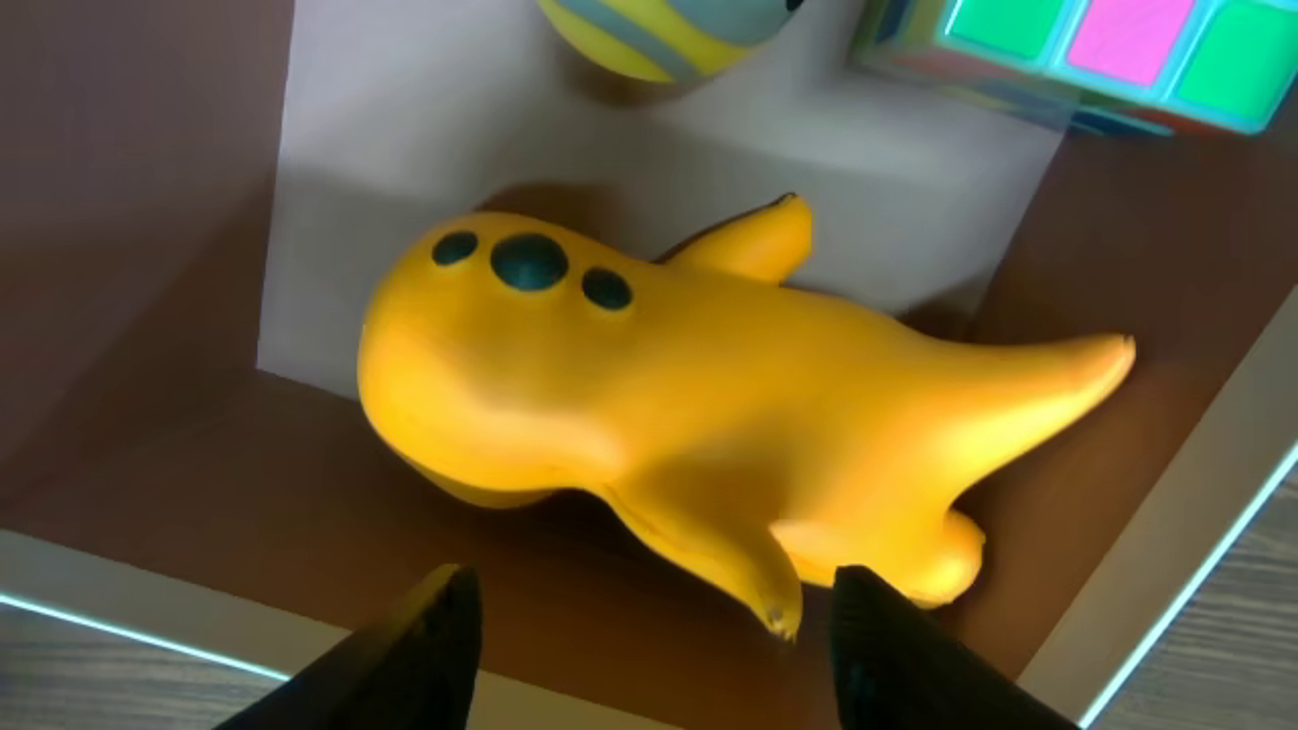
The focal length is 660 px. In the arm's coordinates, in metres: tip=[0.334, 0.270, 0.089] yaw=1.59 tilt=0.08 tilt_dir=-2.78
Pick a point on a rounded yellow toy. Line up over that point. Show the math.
Rounded yellow toy: at (781, 428)
Going straight down, the gripper lands at: (647, 495)
Error right in the image ≈ 0.025 m
Error up in the image ≈ 0.012 m
Image right, in the arm's axes = (cos(yaw), sin(yaw)) = (cos(1.59), sin(1.59)) = (-0.019, 1.000)
Image up, in the arm's axes = (-sin(yaw), cos(yaw)) = (-1.000, -0.019)
Move = error right × image right + error up × image up = 0.025 × (-0.019, 1.000) + 0.012 × (-1.000, -0.019) = (-0.012, 0.025) m
Target = tip + move = (0.334, 0.270) + (-0.012, 0.025) = (0.322, 0.295) m
Distance to move = √((-0.012)² + 0.025²) = 0.028 m
Already lined up (within 0.02 m)? 0.028 ≥ 0.02, so no
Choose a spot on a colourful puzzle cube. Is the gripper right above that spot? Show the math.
Colourful puzzle cube: at (1106, 67)
Going straight down, the gripper lands at: (647, 495)
Error right in the image ≈ 0.071 m
Error up in the image ≈ 0.074 m
Image right, in the arm's axes = (cos(yaw), sin(yaw)) = (cos(1.59), sin(1.59)) = (-0.019, 1.000)
Image up, in the arm's axes = (-sin(yaw), cos(yaw)) = (-1.000, -0.019)
Move = error right × image right + error up × image up = 0.071 × (-0.019, 1.000) + 0.074 × (-1.000, -0.019) = (-0.075, 0.070) m
Target = tip + move = (0.334, 0.270) + (-0.075, 0.070) = (0.259, 0.340) m
Distance to move = √((-0.075)² + 0.070²) = 0.103 m
Lined up (within 0.02 m)? 0.103 ≥ 0.02, so no
